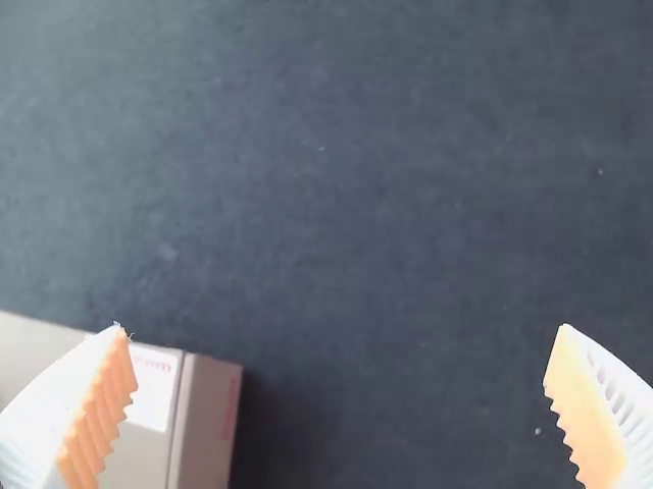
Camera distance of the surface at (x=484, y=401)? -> 353 millimetres
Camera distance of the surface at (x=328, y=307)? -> 392 millimetres
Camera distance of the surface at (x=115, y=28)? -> 525 millimetres
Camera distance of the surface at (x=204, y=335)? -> 402 millimetres
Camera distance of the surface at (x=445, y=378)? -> 363 millimetres
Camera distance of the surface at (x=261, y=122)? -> 447 millimetres
